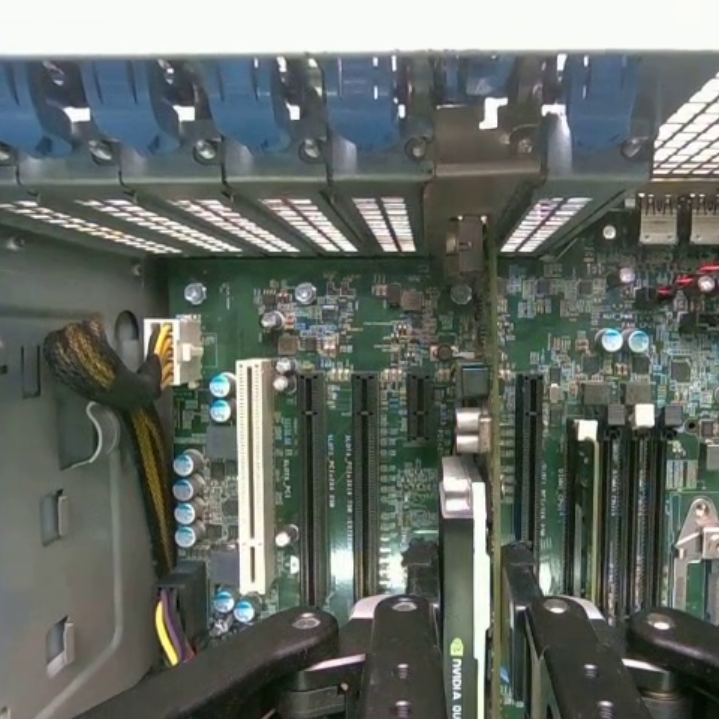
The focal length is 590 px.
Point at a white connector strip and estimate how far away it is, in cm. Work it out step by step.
Location: (255, 396)
Edges: (254, 360), (257, 592)
Size in the image = √((257 - 254)² + (592 - 360)²) = 232 px
Real size ≈ 8.5 cm
Depth = focal length × real size / size in the image = 590 × 8.5 / 232 = 21.6 cm
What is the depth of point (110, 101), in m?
0.100
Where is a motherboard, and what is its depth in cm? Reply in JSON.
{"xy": [688, 441], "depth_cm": 22.5}
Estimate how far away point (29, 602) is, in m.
0.158
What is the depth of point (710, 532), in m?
0.223
